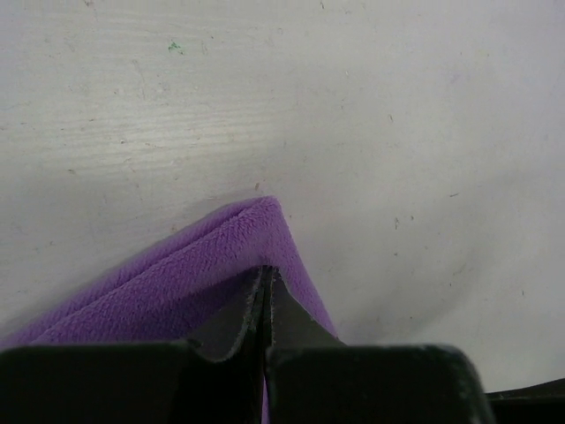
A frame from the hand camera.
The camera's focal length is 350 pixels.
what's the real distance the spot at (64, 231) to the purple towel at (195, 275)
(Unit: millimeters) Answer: 53 millimeters
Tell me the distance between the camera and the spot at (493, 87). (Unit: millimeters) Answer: 270 millimeters
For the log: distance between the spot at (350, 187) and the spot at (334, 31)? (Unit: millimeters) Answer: 86 millimeters
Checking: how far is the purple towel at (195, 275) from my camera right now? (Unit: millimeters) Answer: 151 millimeters
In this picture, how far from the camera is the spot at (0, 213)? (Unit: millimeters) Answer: 118 millimeters
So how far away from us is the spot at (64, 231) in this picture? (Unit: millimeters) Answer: 128 millimeters
